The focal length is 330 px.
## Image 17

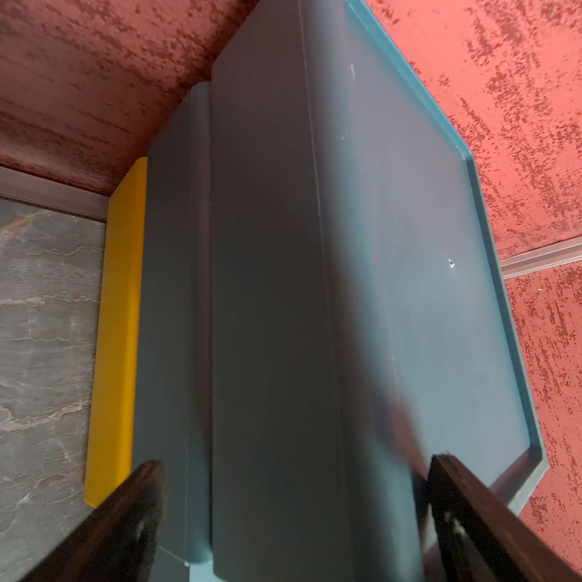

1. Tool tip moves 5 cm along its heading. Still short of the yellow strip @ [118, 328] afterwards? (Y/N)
Y.
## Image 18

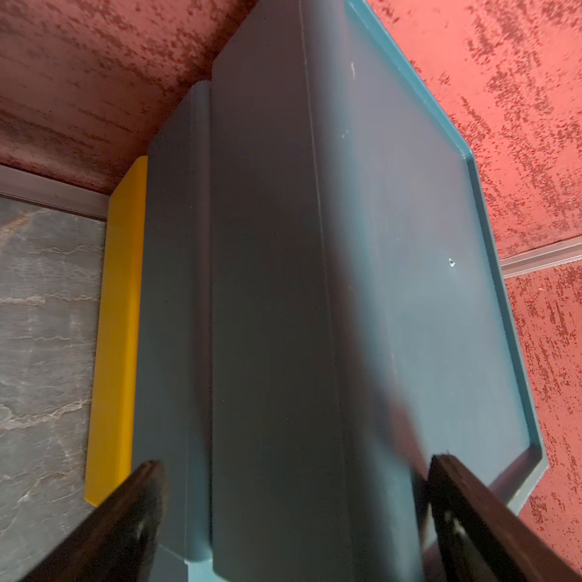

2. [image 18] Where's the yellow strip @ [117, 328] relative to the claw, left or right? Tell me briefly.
The yellow strip @ [117, 328] is positioned to the gripper's left.
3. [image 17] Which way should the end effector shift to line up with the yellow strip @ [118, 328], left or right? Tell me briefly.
To bring the tool in line with the yellow strip @ [118, 328], nudge it left.
